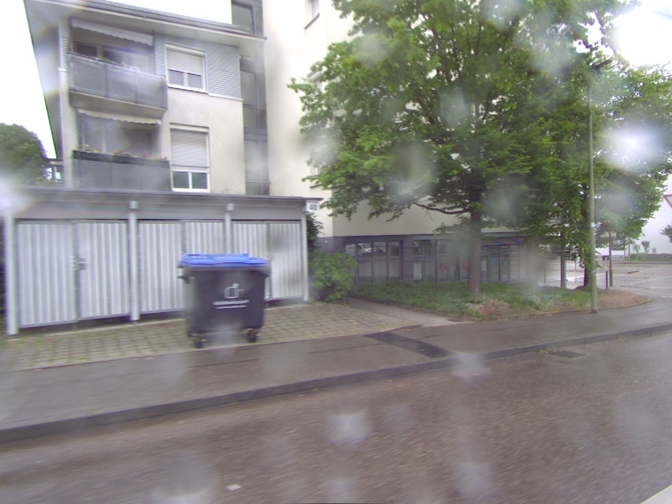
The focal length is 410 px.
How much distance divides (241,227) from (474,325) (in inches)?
199

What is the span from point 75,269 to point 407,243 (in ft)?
36.5

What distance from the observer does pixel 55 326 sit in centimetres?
711

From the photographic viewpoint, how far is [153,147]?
595 inches

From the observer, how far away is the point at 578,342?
7.23 meters

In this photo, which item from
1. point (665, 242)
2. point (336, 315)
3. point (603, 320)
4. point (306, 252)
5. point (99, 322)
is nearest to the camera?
point (99, 322)

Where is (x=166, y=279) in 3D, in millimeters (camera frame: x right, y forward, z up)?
(-3150, 7732, -498)

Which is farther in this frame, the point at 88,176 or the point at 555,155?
the point at 88,176

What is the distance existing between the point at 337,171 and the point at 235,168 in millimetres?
8138

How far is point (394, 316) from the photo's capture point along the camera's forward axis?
27.1 feet

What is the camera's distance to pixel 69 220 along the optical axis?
22.8ft

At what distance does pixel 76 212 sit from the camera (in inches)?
275

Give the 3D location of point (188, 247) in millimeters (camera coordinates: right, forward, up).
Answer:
(-2832, 7974, 87)

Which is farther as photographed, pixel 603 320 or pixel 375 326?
pixel 603 320

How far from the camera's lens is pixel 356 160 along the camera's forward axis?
8363 mm

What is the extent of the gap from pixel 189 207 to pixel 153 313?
6.81 ft

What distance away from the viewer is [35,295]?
6708 mm

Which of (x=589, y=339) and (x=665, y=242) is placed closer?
(x=589, y=339)

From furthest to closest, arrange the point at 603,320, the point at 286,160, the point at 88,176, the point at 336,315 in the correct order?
the point at 286,160
the point at 88,176
the point at 603,320
the point at 336,315

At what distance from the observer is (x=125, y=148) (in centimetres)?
1513

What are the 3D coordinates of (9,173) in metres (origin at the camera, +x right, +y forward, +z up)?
(-20.18, 25.83, 4.68)

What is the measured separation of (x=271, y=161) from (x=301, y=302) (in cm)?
989

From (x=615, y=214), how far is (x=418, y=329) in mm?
9422
